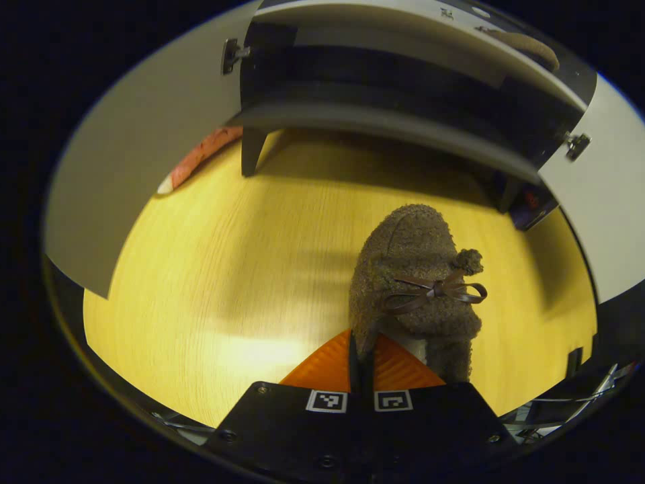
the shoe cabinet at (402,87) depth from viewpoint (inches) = 13.8
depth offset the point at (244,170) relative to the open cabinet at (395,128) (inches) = 3.9
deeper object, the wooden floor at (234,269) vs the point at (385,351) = wooden floor at (234,269)
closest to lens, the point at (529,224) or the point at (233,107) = point at (233,107)
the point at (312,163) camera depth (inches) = 13.9
